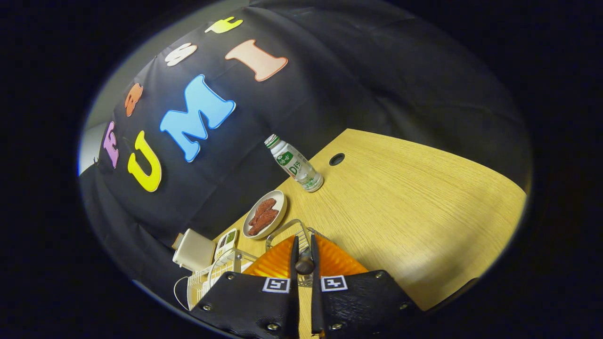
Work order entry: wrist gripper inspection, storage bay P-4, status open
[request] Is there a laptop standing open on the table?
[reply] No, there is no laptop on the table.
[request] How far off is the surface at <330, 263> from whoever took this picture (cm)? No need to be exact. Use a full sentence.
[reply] The surface at <330, 263> lies at roughly 9 cm from the camera.
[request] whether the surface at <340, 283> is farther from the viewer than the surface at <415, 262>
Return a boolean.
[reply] false
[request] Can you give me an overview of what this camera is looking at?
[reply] A gripper with orange ribbed fingers reaches toward a light wood table holding a white bottle with green markings and a white dish with something reddish-brown in it. Behind the table hangs a dark cloth decorated with big colorful letters, including a blue M and a yellow U.
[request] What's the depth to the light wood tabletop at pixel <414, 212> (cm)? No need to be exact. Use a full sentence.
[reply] Along the camera's viewing axis, the light wood tabletop at pixel <414, 212> is 18 cm out.
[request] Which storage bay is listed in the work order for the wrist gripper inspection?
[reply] The work order lists storage bay P-4.
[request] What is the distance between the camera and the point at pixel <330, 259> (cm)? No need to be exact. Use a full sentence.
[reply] The point at pixel <330, 259> appears at a camera distance of 9 cm.
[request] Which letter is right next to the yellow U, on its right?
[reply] The blue letter M is just to the right of the yellow U.
